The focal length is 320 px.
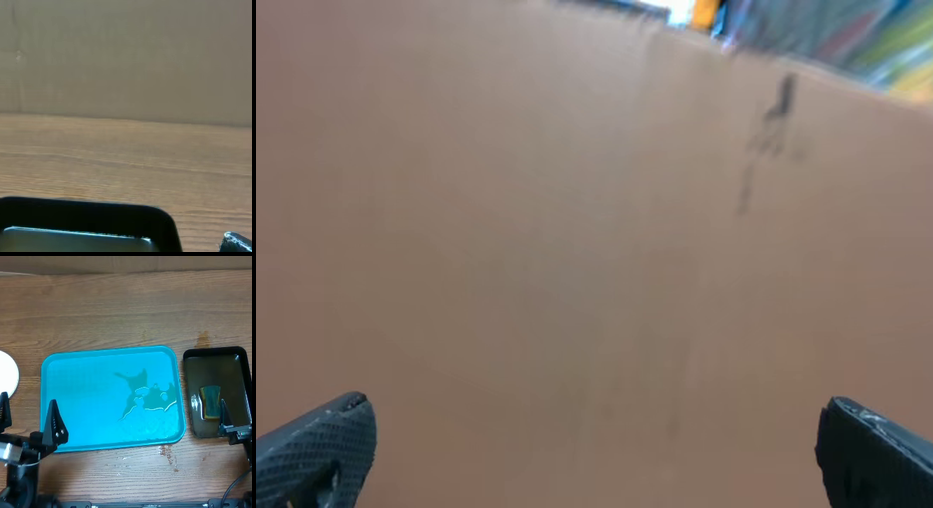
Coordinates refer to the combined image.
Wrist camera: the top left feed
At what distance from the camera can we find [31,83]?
23.73 inches

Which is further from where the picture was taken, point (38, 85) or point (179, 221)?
point (38, 85)

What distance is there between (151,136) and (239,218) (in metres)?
0.219

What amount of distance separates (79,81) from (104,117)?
0.090 metres

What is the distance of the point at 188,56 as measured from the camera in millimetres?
598

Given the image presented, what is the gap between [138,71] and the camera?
60.5 centimetres

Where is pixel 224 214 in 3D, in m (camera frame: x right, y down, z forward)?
(0.114, 0.106, 0.413)

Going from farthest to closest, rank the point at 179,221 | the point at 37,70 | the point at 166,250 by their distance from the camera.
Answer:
the point at 37,70 > the point at 179,221 > the point at 166,250

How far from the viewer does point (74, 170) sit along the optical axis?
0.461m

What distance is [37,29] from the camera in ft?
1.830

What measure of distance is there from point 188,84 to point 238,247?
0.548 m

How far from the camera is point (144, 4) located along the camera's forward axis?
0.554 m

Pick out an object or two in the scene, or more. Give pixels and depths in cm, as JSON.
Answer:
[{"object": "black tray", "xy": [79, 215], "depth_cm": 33.7}, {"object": "cardboard wall", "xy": [143, 32], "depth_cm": 57.5}]

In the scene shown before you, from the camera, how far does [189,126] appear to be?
0.638 meters

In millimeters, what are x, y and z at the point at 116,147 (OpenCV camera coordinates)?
(-18, 35, 541)

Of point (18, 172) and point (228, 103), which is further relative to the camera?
point (228, 103)

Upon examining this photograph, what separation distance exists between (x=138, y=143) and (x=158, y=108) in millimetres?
111

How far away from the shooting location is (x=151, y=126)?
24.55 inches
